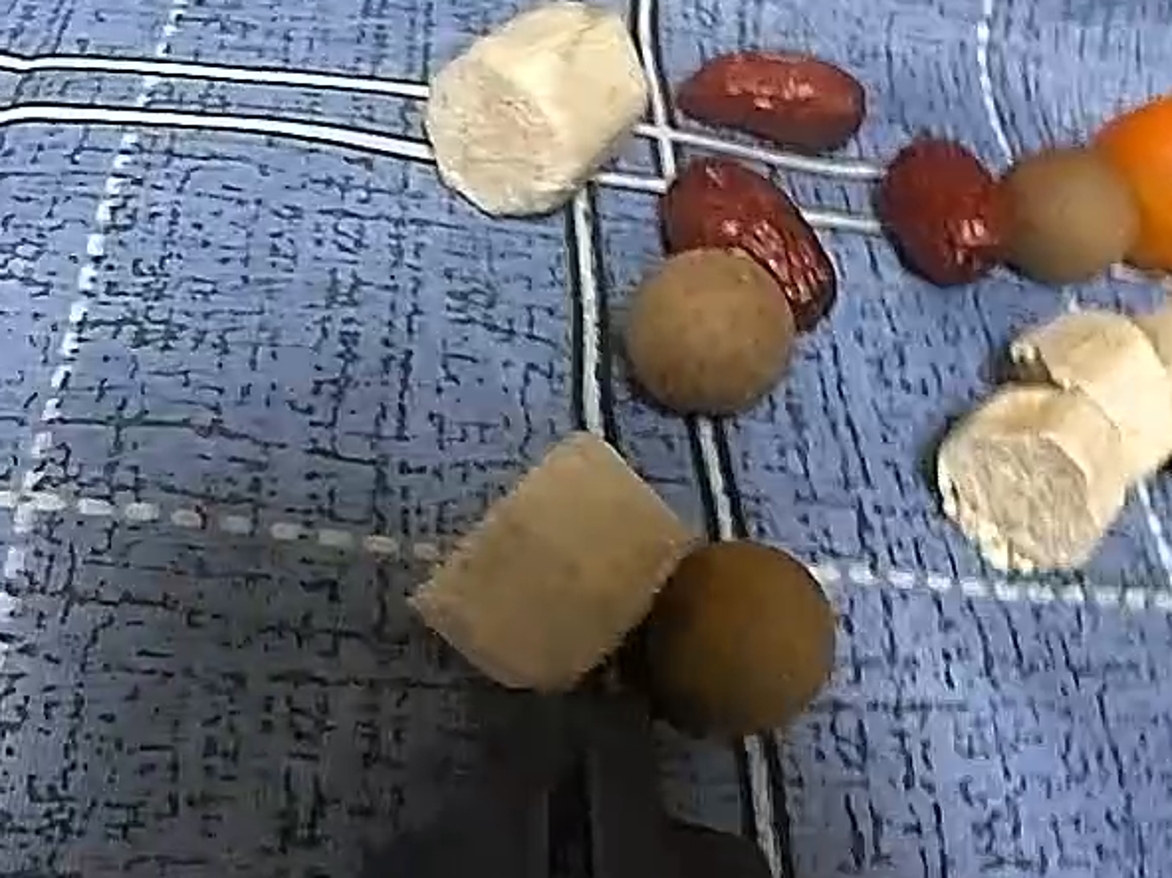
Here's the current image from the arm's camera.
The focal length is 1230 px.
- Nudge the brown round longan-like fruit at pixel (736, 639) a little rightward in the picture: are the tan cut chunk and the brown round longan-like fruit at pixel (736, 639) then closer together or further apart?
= further apart
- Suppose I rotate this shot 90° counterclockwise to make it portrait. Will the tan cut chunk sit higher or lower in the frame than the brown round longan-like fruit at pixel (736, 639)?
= lower
